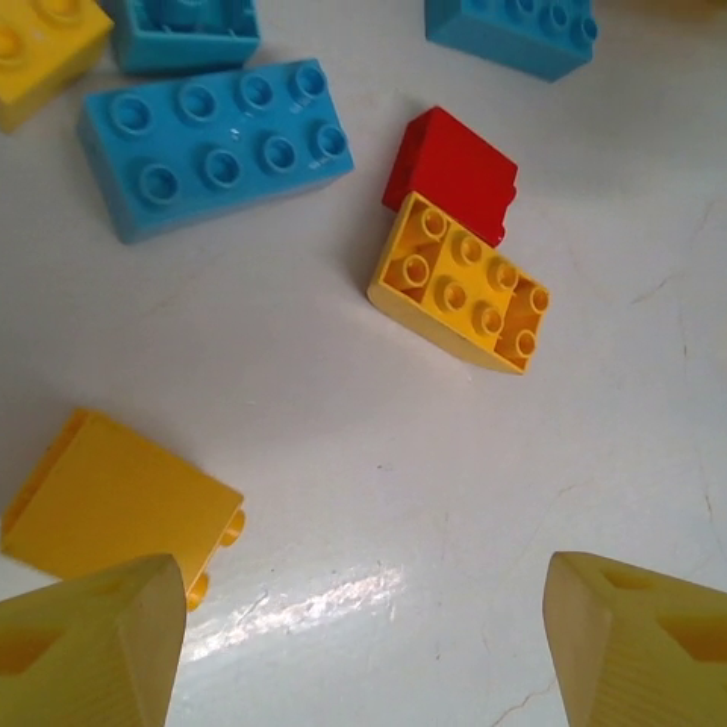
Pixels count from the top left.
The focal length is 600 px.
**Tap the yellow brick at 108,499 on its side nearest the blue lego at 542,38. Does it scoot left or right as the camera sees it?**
left

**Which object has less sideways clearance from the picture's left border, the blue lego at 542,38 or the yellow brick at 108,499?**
the yellow brick

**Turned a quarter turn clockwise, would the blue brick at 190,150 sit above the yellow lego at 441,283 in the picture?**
yes

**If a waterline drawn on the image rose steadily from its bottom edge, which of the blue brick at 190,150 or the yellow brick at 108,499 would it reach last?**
the blue brick

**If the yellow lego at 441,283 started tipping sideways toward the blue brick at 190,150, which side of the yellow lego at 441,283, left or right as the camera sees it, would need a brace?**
left

